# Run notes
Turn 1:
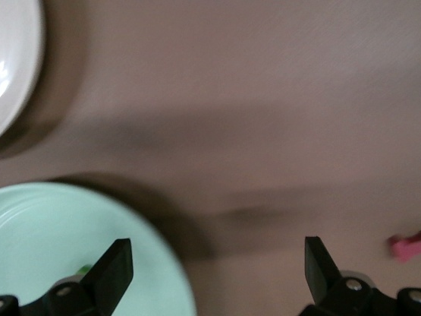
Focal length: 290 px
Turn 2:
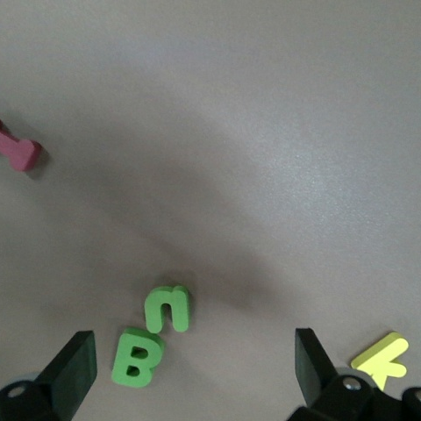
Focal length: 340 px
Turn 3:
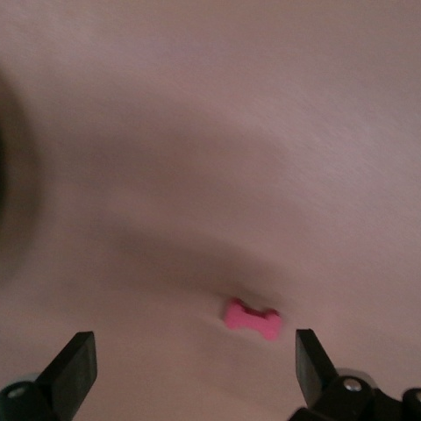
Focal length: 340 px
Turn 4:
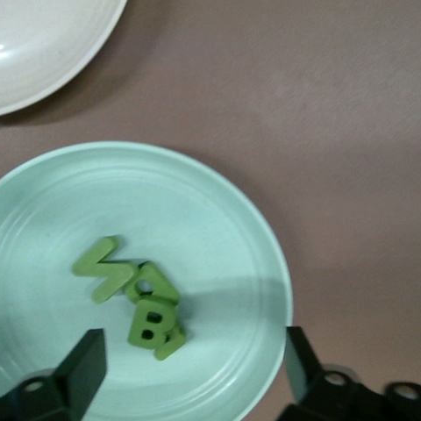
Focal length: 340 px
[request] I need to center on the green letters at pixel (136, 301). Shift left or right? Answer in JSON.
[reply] {"answer": "left"}
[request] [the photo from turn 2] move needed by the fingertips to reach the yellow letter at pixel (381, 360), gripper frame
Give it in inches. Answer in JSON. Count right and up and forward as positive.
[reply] {"right_in": 4.0, "up_in": -1.0, "forward_in": 0.7}
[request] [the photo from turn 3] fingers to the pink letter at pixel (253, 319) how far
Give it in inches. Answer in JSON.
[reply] {"answer_in": 2.0}
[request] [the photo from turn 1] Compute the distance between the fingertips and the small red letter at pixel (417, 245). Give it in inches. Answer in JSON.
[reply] {"answer_in": 5.7}
